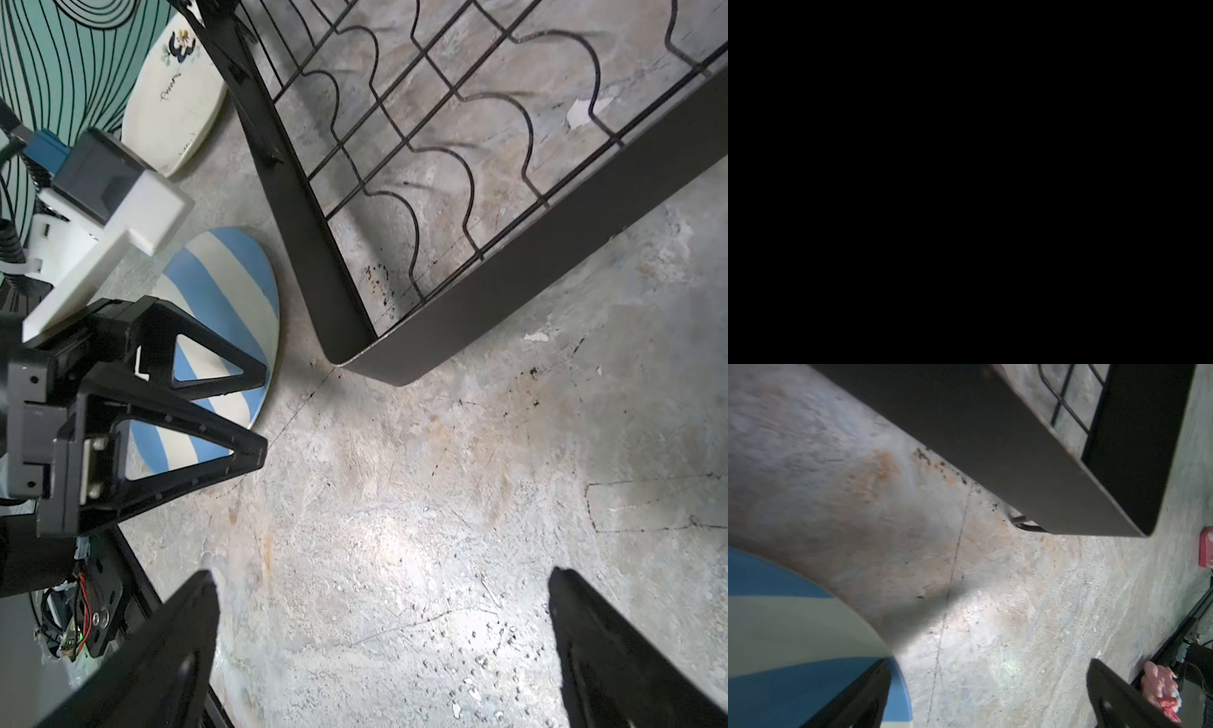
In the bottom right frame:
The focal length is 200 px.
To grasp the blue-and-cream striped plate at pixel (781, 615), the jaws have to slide left.
